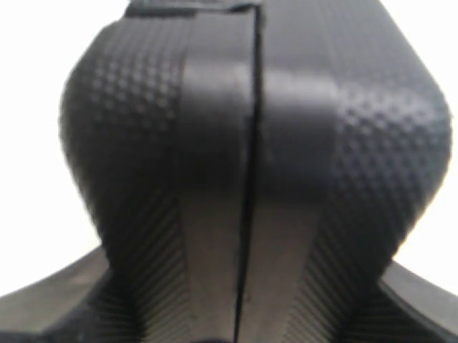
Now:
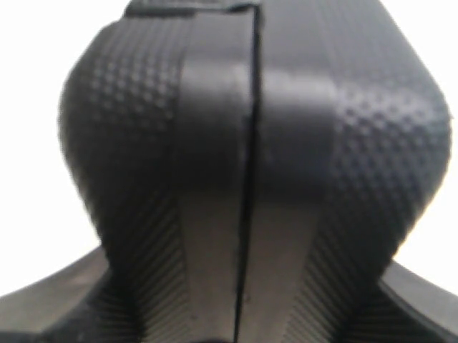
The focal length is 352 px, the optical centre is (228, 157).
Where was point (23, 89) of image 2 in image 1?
[21, 92]
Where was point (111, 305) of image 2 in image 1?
on the gripper
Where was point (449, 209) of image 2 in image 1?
[448, 206]
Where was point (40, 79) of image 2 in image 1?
[37, 82]
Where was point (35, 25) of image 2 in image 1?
[32, 27]
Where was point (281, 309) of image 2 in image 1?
on the gripper
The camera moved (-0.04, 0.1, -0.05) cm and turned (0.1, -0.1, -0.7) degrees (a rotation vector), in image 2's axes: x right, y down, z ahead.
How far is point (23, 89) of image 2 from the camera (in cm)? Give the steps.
Match in image 1: (21, 92)
Lens distortion: small
Without the rotation = (21, 92) rotated by (-0.1, 0.1, 0.7) degrees = (23, 90)
Shift in y = 90 - 89 = 1 px, too small to triangulate
Estimated depth ≈ 32.7 cm
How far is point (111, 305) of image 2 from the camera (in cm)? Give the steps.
Match in image 1: it moves with the camera, so can't triangulate
Estimated depth ≈ 6.8 cm
